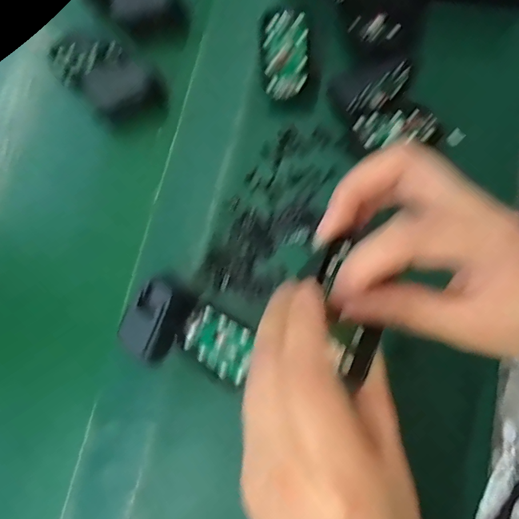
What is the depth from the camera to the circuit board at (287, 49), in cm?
36.8
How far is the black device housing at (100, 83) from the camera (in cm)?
39.3
